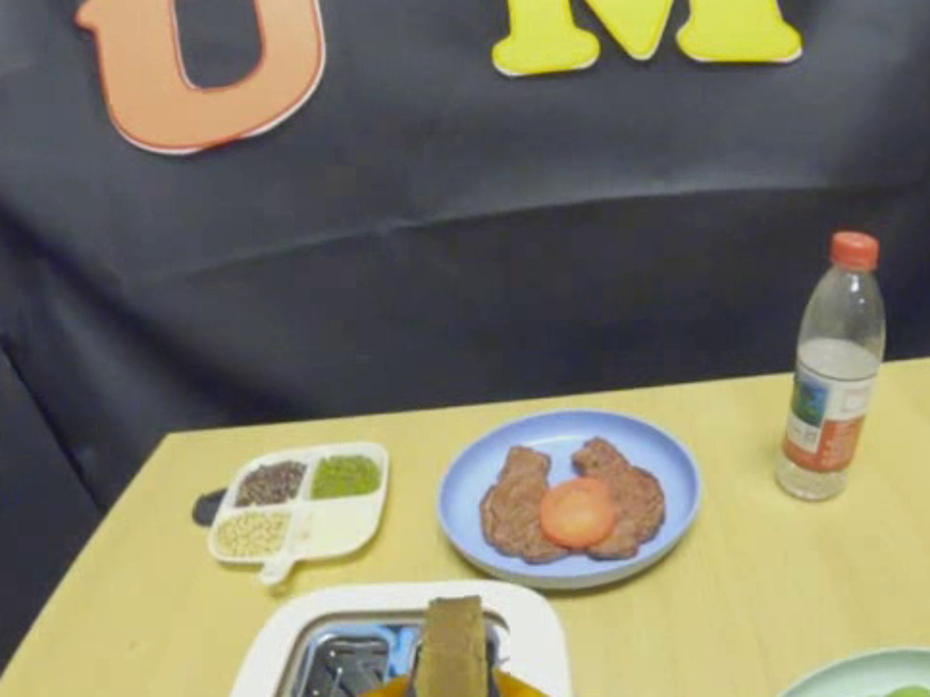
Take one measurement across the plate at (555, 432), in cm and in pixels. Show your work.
Physical size ≈ 20.8 cm
Edge pixels: (439, 499), (699, 499)
Apparent size = 699 - 439 = 260 px
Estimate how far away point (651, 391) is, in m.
0.630
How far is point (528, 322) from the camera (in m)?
0.743
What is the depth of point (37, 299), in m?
0.696
